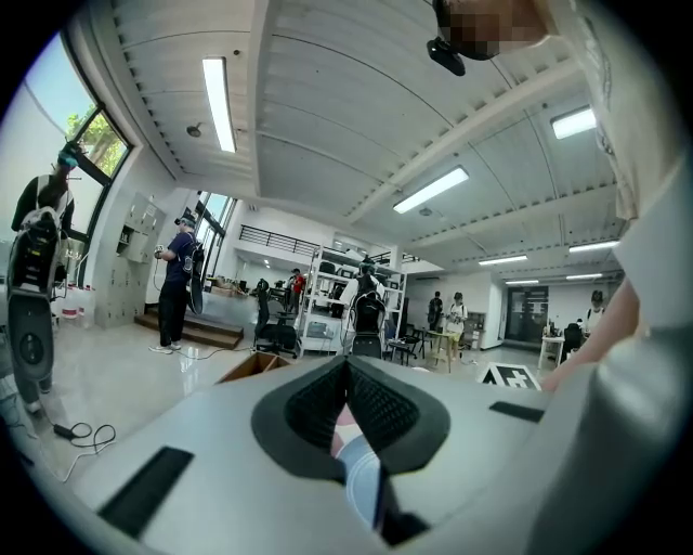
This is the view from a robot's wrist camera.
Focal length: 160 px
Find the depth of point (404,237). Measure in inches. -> Around 159.9 in.
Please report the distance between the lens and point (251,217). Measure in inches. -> Around 171.0 in.
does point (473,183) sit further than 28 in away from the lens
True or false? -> True.
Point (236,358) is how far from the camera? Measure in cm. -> Around 184.1 cm.
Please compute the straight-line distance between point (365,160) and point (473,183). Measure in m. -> Around 1.574 m.
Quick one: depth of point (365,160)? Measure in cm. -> Around 192.3 cm.
